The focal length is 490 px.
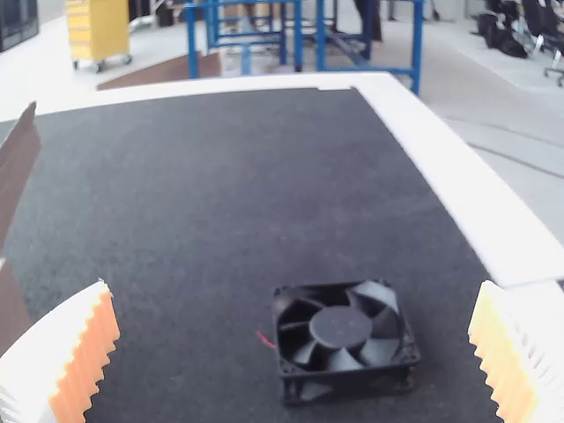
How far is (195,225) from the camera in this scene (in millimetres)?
505

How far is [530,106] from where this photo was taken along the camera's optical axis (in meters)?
3.63

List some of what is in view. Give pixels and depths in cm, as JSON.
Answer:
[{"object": "black square cooling fan", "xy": [345, 337], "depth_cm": 31.9}]

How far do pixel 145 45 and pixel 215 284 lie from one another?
216.49 inches

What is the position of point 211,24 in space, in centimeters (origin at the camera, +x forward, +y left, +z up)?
(396.8, 69.3, 176.9)

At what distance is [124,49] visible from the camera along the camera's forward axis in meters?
4.33

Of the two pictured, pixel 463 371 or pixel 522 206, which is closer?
pixel 463 371

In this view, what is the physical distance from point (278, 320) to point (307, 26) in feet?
15.10

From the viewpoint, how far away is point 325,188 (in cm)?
57.3

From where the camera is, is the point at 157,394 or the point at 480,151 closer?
the point at 157,394

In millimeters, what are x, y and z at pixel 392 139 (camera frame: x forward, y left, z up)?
(708, -156, 124)

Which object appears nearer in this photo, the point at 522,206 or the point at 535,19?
the point at 522,206

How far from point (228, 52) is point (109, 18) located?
126.6 cm

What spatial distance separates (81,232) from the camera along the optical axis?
0.50 meters

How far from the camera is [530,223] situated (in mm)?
509

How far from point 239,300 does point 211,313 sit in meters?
0.03

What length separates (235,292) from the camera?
0.41 meters

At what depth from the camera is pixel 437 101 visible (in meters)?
3.57
